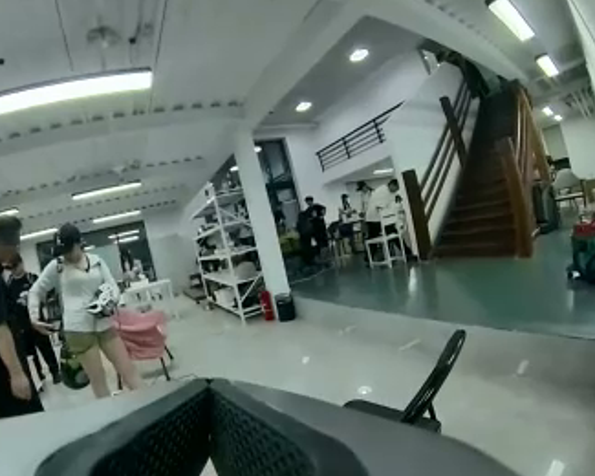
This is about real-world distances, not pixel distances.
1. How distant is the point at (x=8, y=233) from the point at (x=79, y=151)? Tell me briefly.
275cm or so.
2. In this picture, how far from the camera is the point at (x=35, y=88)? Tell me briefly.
I'd say 111cm.
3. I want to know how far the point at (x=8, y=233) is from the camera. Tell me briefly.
Depth: 87cm.
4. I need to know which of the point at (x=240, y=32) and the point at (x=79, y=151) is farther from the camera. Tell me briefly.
the point at (x=79, y=151)
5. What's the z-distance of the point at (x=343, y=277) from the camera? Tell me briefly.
It's about 424cm away.
